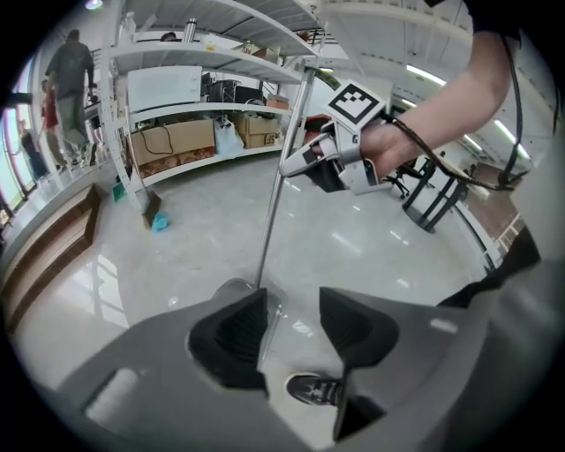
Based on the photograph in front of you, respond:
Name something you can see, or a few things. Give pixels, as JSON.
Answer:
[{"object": "person", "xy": [71, 71]}, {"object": "handle", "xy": [274, 203]}, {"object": "pan", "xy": [231, 286]}, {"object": "small brush", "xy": [154, 212]}]

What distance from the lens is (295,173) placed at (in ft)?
0.693

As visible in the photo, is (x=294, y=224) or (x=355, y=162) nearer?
(x=355, y=162)

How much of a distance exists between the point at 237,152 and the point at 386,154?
4.009 ft

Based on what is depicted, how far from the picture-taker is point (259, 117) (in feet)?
3.341

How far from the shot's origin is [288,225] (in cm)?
79.8

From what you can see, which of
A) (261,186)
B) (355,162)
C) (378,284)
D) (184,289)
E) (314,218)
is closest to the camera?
(355,162)

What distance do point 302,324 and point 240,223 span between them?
1.947 feet

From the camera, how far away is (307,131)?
1699 millimetres

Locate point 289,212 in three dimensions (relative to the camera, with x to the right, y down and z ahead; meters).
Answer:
(0.007, -0.090, 0.883)

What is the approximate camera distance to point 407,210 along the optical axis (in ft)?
4.239

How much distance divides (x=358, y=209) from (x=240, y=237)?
97.8 centimetres

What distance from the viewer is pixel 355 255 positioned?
2.335 feet

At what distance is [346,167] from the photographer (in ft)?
0.536

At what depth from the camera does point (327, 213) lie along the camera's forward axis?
3.123 feet

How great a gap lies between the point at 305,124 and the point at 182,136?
1601 millimetres

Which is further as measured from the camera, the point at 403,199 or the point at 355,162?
the point at 403,199

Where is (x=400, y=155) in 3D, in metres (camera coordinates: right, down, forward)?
(0.150, -0.093, 0.133)
